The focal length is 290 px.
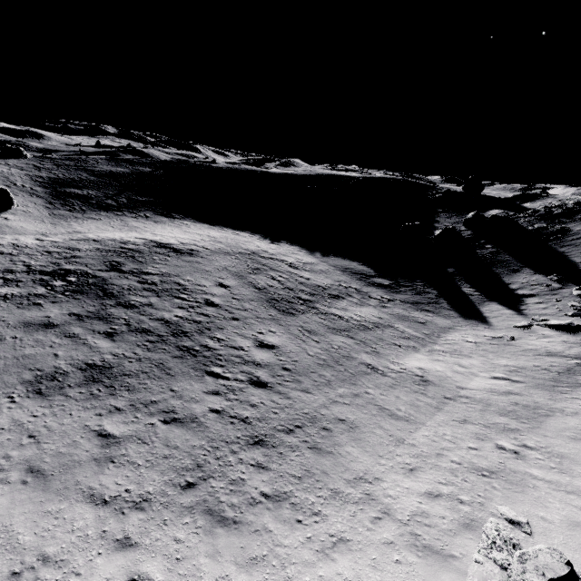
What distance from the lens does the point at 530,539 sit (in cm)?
828

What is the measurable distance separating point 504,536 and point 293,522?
600cm

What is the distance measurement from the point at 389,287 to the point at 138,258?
23113 mm

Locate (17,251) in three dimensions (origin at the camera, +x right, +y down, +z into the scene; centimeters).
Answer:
(-2208, -320, 2352)

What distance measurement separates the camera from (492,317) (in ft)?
73.4

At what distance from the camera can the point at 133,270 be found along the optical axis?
74.4ft

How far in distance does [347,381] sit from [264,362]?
14.7ft

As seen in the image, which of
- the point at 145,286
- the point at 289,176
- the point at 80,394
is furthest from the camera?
the point at 289,176

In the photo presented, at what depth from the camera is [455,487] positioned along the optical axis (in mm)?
9906

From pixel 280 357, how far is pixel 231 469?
6.84 metres

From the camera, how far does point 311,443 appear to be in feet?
37.3

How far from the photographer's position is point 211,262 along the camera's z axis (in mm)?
26406

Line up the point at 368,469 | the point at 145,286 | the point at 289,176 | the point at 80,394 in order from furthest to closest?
the point at 289,176
the point at 145,286
the point at 80,394
the point at 368,469

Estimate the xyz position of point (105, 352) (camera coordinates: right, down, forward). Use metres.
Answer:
(-9.18, 3.09, 14.44)

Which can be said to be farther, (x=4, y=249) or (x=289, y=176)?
(x=289, y=176)

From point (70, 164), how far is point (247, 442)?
206ft

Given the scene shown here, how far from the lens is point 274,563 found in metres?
7.59

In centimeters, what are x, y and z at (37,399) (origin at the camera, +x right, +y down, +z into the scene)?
(-990, 428, 1138)

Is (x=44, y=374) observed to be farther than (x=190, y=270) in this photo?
No

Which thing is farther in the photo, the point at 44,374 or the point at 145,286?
the point at 145,286

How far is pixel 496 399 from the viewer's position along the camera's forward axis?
14.3 m

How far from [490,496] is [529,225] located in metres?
36.0

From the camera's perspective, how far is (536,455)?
11094 mm
